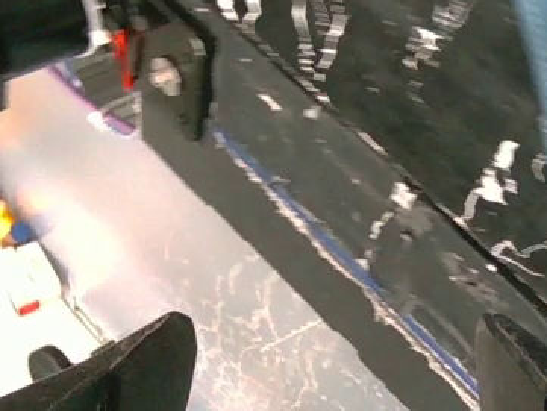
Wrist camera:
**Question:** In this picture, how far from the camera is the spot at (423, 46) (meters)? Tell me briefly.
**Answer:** The camera is separated from the spot at (423, 46) by 0.213 m.

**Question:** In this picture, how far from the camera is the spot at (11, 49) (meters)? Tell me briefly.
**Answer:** The camera is separated from the spot at (11, 49) by 0.325 m.

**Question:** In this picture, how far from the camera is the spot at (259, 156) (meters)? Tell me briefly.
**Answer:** The camera is separated from the spot at (259, 156) by 0.328 m.

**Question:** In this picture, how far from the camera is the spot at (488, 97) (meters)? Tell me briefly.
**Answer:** The camera is separated from the spot at (488, 97) by 0.202 m.

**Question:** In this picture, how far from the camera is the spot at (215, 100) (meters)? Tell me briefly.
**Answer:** The camera is separated from the spot at (215, 100) by 0.337 m.

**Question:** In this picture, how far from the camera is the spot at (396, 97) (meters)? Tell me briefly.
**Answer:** The camera is separated from the spot at (396, 97) by 0.234 m.

